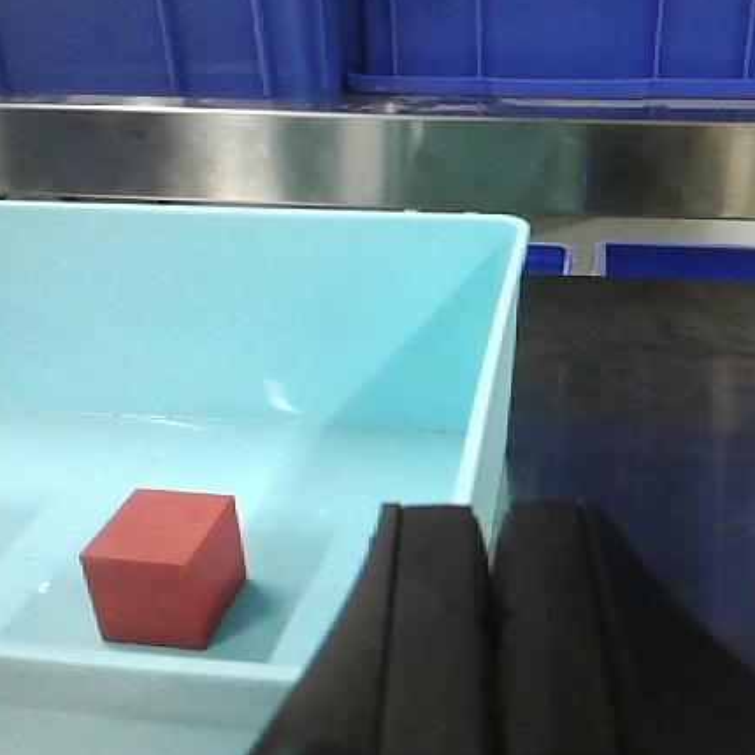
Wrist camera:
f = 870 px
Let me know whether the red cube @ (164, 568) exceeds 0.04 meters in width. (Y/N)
Y
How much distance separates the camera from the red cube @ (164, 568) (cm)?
25.1 centimeters
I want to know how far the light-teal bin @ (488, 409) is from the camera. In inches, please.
9.2 inches
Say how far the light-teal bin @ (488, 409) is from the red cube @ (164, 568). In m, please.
0.105 meters
